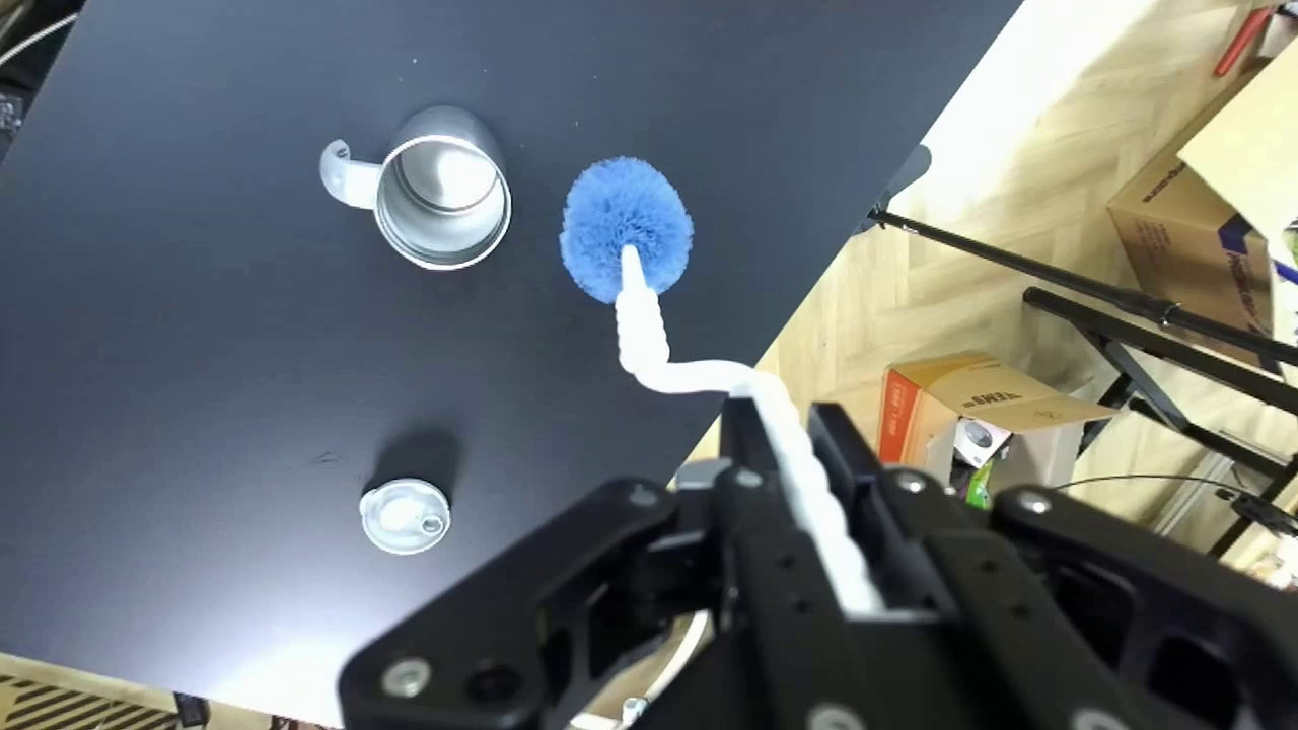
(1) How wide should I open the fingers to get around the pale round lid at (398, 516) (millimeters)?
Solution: 92 mm
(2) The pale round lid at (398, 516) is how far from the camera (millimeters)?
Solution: 791 mm
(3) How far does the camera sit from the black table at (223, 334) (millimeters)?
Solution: 678 mm
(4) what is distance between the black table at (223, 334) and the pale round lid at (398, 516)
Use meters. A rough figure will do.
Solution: 0.25 m
